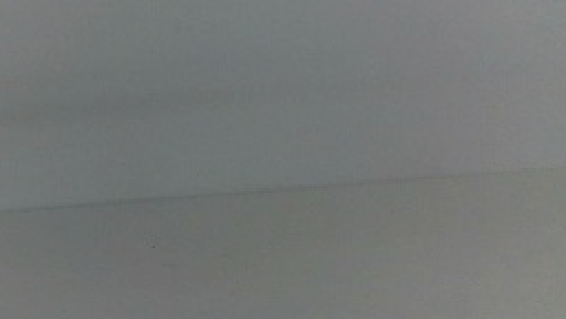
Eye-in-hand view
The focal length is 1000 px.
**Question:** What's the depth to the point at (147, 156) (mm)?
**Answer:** 649

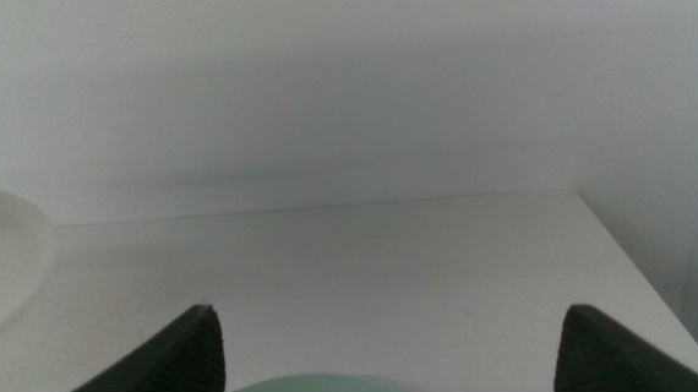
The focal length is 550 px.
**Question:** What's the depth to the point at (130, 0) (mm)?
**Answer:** 580

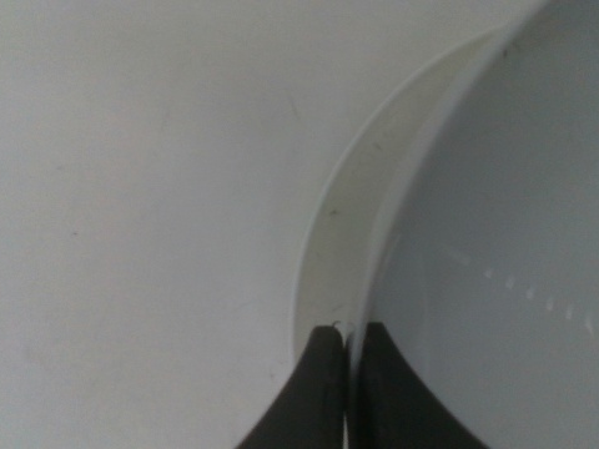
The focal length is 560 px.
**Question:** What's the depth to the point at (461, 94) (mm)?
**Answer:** 158

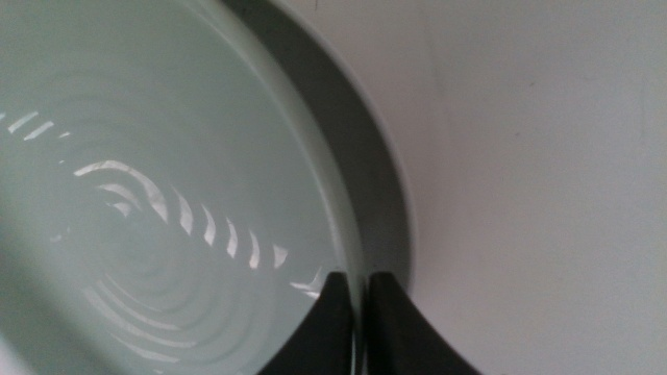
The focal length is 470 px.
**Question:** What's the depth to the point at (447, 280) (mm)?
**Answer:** 166

